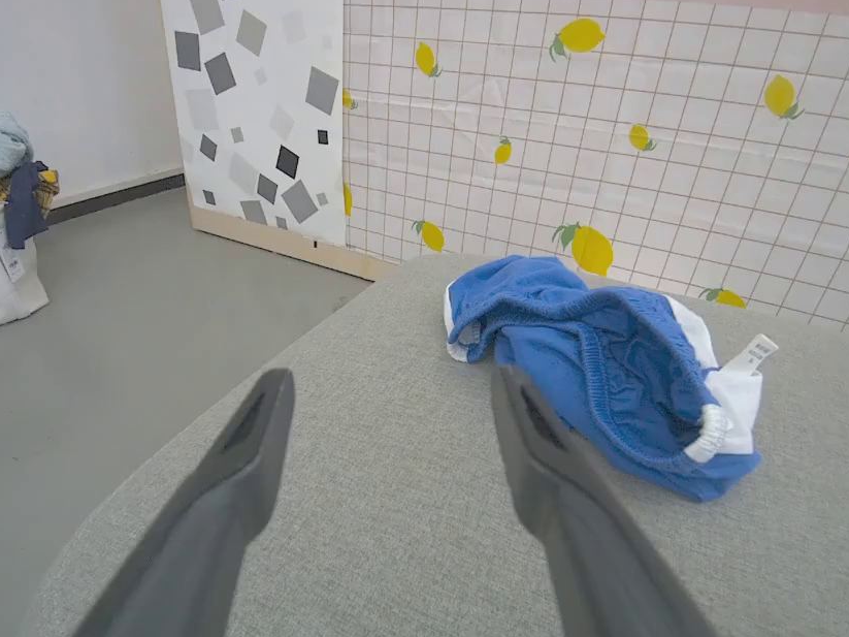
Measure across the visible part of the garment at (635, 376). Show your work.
Actual span ≈ 21.7 cm
Endpoints: (476, 268), (759, 461)
Apparent span = √((759 − 476)² + (461 − 268)²) = 343 px
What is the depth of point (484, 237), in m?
1.08
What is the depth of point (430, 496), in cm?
26.9
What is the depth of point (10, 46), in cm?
131.5
